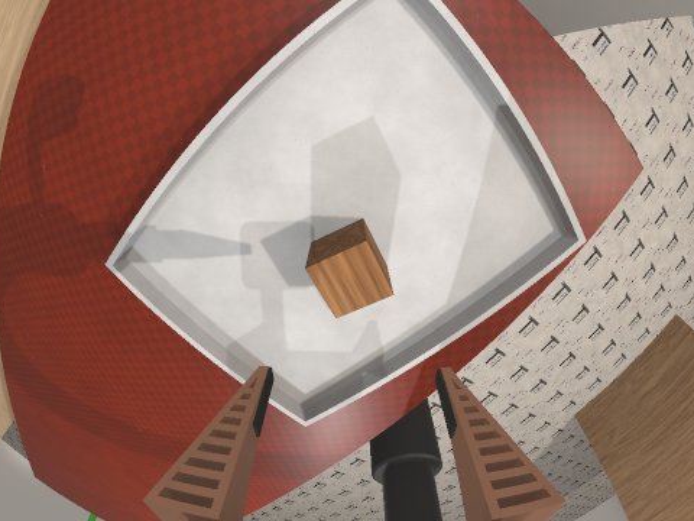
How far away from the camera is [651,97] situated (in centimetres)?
75.6

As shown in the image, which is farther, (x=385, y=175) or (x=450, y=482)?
(x=450, y=482)

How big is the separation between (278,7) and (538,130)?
199mm

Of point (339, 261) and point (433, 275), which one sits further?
point (433, 275)

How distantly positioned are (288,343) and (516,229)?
0.211 meters

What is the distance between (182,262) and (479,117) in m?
0.246

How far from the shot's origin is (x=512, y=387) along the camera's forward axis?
131.4 cm

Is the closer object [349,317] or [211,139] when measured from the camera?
[211,139]

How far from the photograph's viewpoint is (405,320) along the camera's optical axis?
27.4cm

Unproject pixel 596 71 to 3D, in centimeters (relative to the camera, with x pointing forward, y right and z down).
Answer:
(74.8, 78.3, -59.7)

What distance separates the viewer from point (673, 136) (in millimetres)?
807

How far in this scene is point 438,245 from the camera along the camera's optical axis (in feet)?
0.802

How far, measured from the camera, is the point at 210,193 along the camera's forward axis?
22.6 centimetres

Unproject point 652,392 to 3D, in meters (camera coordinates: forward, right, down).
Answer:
(1.103, 1.513, 0.659)

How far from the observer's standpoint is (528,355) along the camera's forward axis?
4.039 feet

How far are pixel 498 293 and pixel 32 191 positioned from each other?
434mm

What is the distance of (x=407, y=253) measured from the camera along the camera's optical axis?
24.8cm
